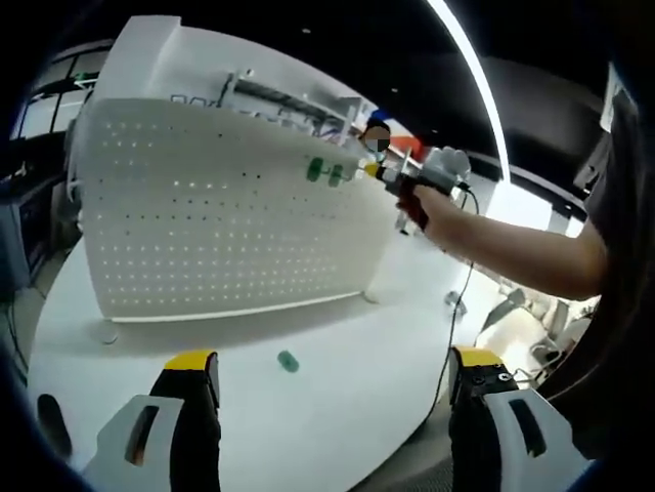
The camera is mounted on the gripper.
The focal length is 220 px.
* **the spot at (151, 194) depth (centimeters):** 22.4
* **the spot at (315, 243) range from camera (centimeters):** 46.5
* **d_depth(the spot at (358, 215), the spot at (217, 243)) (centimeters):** 18.0
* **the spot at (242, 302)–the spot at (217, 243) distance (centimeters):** 14.8
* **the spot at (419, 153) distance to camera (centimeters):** 445.0
